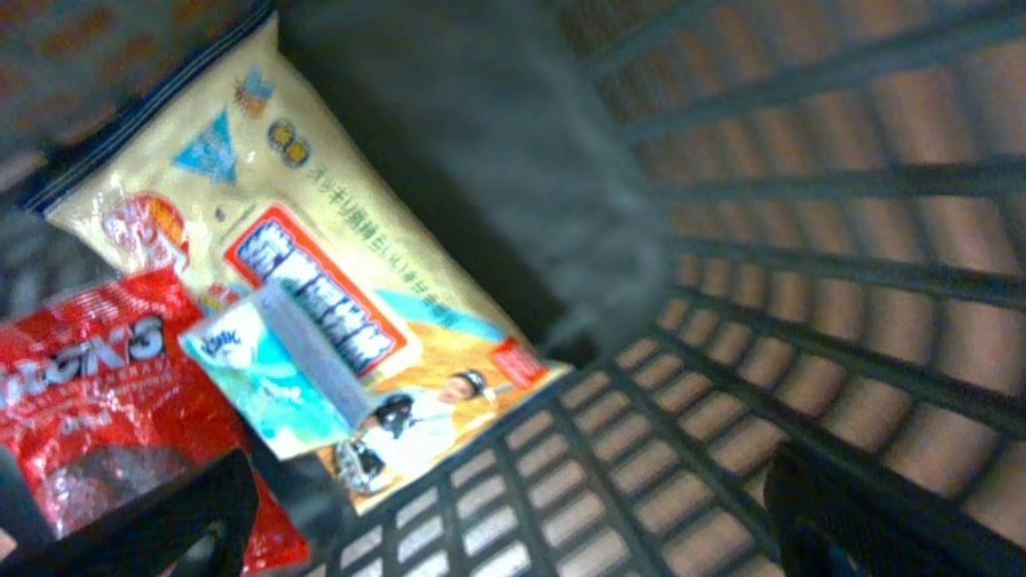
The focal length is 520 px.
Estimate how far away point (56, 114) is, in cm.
20.8
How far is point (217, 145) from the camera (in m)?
0.230
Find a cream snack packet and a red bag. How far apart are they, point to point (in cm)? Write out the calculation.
Cream snack packet: pixel (226, 189), depth ≈ 23.2 cm
Red bag: pixel (116, 414), depth ≈ 24.3 cm
Difference in the image plane ≈ 11.9 cm
Depth difference = 24.3 - 23.2 = 1.1 cm
Total distance = √(difference in the image plane² + depth difference²) = √(11.9² + 1.1²) = 12.0 cm
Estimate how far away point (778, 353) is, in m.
0.199
